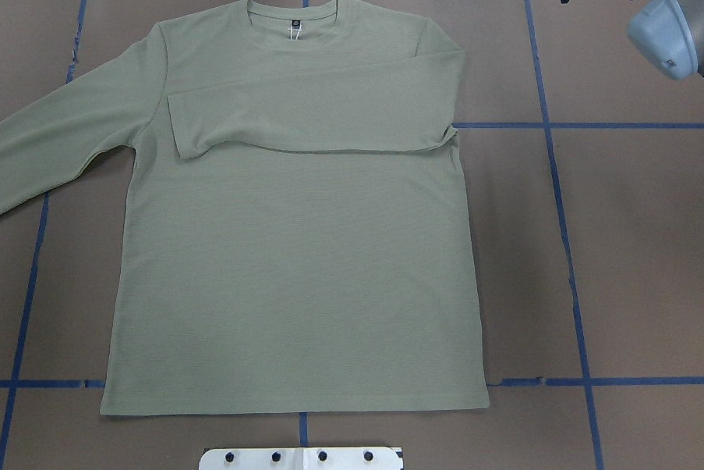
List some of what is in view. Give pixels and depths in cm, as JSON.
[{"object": "green long-sleeve shirt", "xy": [291, 223], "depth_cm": 83.4}, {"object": "white pedestal base", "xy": [212, 460], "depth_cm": 70.9}]
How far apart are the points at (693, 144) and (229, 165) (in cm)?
75.6
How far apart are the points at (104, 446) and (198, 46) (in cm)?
63.3
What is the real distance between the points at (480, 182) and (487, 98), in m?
0.157
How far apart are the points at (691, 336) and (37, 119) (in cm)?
105.5
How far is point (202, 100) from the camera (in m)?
0.907
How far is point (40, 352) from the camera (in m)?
0.764
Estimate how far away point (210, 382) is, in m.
0.753
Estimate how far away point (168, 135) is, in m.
0.885
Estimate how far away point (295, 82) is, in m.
0.920
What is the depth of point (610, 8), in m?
0.984
